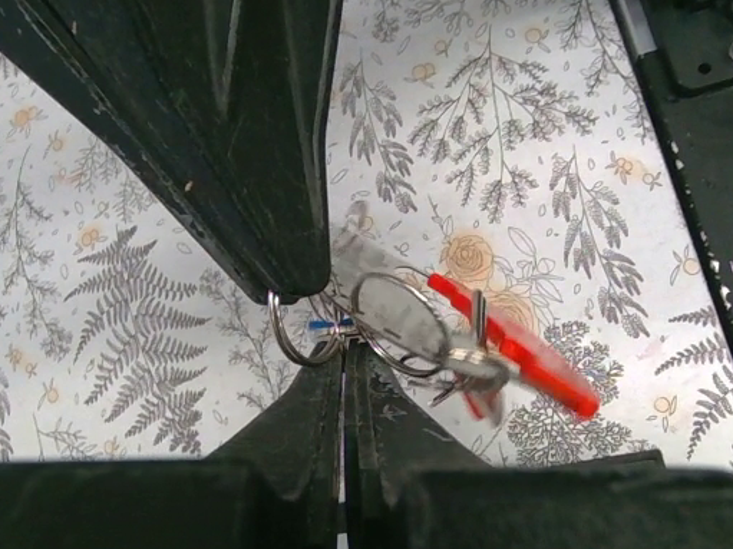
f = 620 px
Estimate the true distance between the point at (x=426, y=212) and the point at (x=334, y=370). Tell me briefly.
It's about 253 millimetres.
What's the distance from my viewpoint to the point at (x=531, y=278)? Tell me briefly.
340 millimetres or so.
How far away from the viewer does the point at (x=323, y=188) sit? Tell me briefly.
Roughly 119 millimetres.
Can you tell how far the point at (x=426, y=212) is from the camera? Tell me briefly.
361 millimetres, roughly.
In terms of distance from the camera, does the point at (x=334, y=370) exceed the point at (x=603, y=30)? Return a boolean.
false
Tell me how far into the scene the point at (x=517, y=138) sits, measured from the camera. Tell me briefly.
Maybe 356 millimetres.
